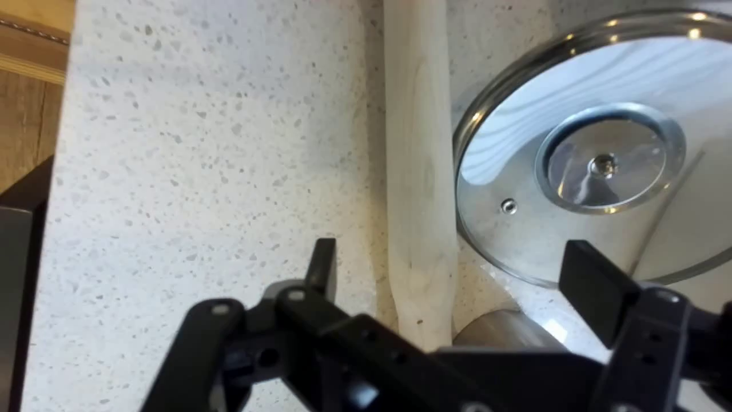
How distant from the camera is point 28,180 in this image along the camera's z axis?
9.65 inches

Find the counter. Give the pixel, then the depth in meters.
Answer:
(200,143), 0.197 meters

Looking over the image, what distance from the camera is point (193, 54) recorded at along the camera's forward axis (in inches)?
7.19

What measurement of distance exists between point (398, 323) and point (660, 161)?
7.06 inches

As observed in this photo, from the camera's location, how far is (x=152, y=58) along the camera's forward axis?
17.8 centimetres

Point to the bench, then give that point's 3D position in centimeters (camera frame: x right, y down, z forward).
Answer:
(229, 171), at (-6.9, -1.8, 20.6)

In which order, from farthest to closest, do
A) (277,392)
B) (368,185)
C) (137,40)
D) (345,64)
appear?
(277,392) > (368,185) > (345,64) > (137,40)

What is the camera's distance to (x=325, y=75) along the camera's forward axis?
0.20m

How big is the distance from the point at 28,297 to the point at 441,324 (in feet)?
0.78

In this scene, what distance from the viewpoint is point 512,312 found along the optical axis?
311mm

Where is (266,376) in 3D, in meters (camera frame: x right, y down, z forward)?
(-0.028, 0.047, 0.116)

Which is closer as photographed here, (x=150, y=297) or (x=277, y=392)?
(x=150, y=297)

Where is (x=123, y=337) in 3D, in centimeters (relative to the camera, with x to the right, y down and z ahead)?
(-13.0, 6.9, 22.2)

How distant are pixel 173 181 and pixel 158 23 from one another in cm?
6.9

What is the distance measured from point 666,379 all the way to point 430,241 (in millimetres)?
146

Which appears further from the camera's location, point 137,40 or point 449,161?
point 449,161

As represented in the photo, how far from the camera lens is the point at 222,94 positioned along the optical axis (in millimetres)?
192

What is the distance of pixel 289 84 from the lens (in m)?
0.20

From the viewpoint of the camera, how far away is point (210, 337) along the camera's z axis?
96 millimetres
